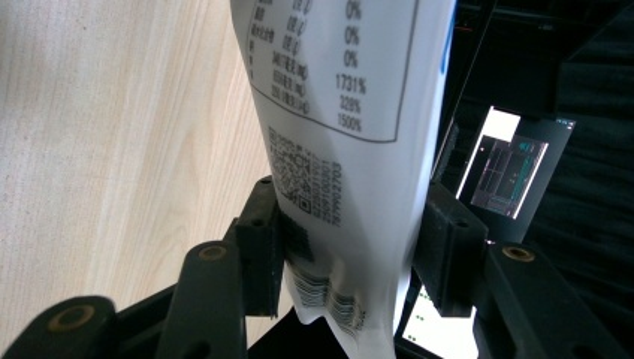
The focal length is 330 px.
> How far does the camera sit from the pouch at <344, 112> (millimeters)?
~60 millimeters
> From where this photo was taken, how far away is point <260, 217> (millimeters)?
~81 millimeters
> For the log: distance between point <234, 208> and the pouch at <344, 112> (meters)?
~0.263 meters
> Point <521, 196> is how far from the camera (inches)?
~46.9 inches
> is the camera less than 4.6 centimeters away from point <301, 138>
Nope
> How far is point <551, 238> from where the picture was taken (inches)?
~53.4 inches
